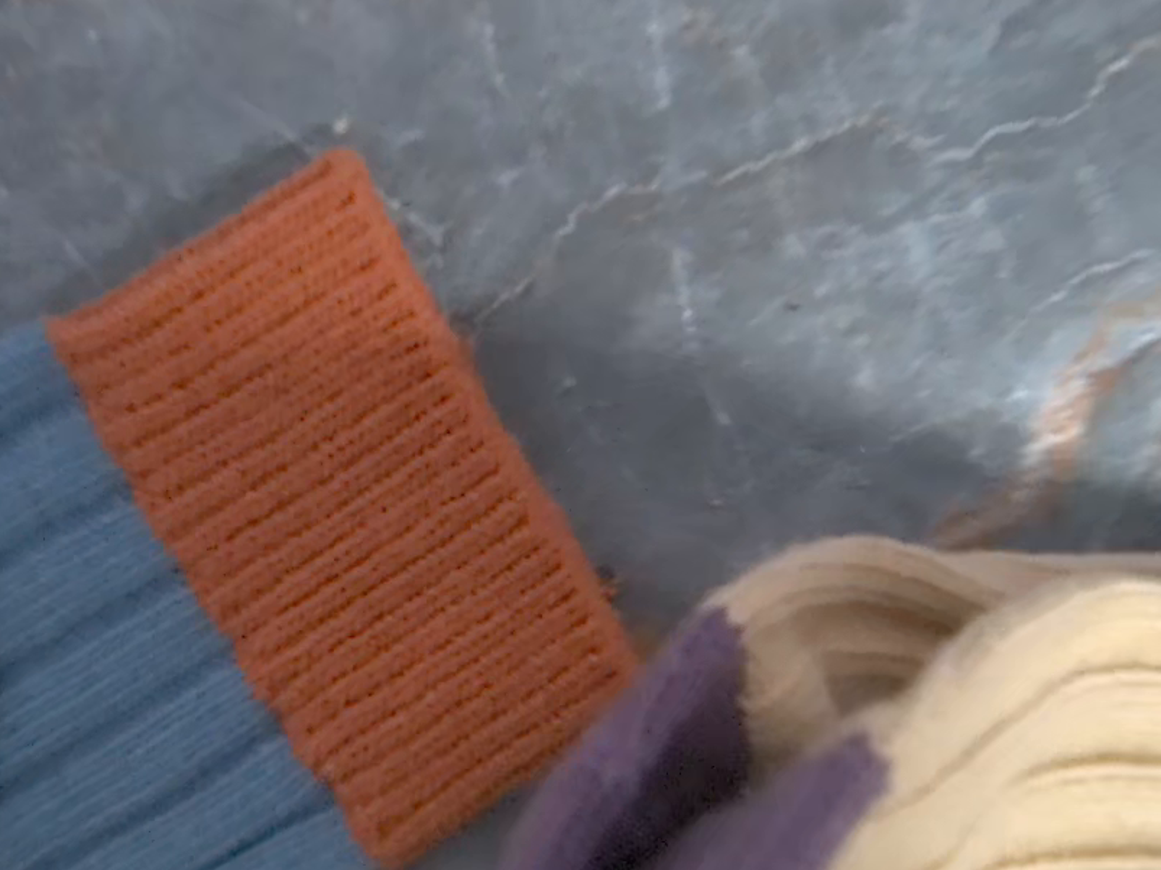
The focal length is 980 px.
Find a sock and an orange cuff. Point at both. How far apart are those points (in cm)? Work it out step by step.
Sock: at (224, 526), depth ≈ 11.4 cm
Orange cuff: at (340, 496), depth ≈ 11.6 cm
Gap in the image plane ≈ 1.4 cm
Depth gap = 11.6 − 11.4 = 0.2 cm
Straight-line distance = √(gap in the image plane² + depth gap²) = √(1.4² + 0.2²) = 1.4 cm
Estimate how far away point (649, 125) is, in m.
0.12
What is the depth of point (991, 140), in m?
0.13
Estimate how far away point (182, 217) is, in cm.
11.6
